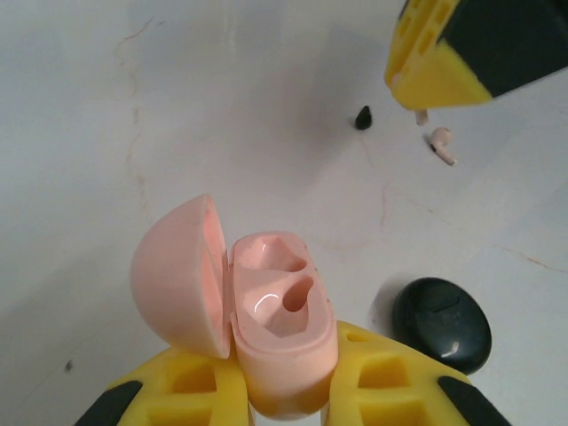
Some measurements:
> Depth check: which is nearer the camera, point (331, 332) or point (521, 392)?
Point (331, 332)
> Give me the range from the camera to point (65, 175).
~19.4 centimeters
> Which has more distance from the camera: point (343, 23) or point (265, 375)?
Point (343, 23)
